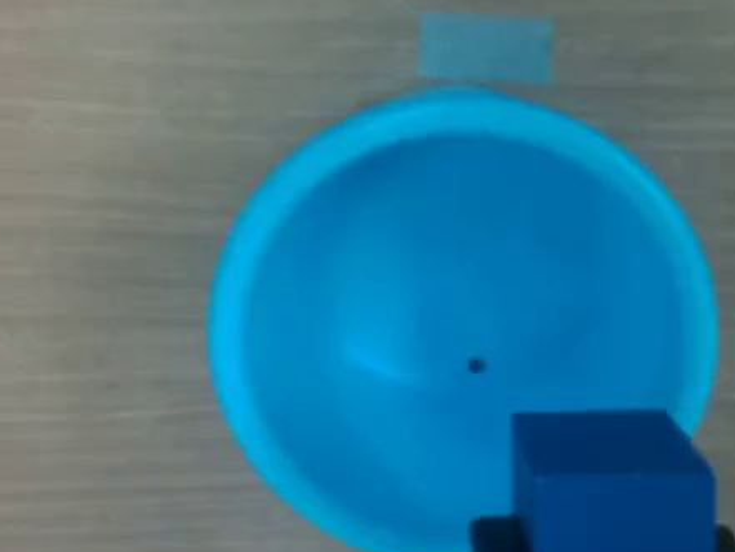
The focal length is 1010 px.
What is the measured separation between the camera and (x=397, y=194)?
0.259 metres

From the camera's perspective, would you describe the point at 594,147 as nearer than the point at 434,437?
Yes

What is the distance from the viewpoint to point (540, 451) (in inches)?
5.77

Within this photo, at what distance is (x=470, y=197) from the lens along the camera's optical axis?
0.259 meters

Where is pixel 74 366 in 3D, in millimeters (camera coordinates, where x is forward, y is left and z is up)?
(288, 81, -25)

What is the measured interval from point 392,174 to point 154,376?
90 millimetres

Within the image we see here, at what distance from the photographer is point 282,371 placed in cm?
22.9

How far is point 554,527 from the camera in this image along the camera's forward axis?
139mm

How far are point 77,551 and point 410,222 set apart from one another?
0.468 feet

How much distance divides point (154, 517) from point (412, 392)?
0.090 metres

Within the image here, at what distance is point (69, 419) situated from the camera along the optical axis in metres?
0.294

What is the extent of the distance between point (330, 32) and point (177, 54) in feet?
0.129

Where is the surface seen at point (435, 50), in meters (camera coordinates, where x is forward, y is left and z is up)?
(0.253, -0.017, 0.057)

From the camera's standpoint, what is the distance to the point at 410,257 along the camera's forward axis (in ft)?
0.871

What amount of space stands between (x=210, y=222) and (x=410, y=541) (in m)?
0.103

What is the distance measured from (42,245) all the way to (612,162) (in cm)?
16.1

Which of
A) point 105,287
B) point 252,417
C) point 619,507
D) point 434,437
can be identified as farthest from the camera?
point 105,287

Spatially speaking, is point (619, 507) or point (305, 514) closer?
point (619, 507)

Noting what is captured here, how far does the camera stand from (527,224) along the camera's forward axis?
0.260 m

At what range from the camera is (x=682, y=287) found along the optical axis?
0.630 ft

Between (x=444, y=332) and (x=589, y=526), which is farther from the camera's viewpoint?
(x=444, y=332)

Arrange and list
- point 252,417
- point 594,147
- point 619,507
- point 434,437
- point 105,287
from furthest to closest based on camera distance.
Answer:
1. point 105,287
2. point 434,437
3. point 252,417
4. point 594,147
5. point 619,507

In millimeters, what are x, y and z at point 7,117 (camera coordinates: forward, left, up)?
(265, 92, 41)
